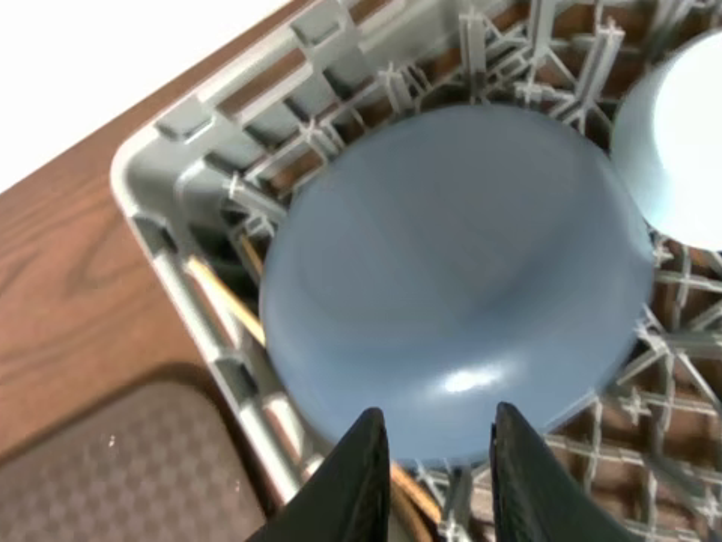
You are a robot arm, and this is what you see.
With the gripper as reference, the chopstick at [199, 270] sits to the left.
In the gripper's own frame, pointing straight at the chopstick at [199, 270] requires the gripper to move down.
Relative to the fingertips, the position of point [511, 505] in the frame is lower.
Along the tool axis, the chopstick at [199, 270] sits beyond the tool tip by 0.183 meters.
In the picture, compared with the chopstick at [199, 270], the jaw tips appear lower.
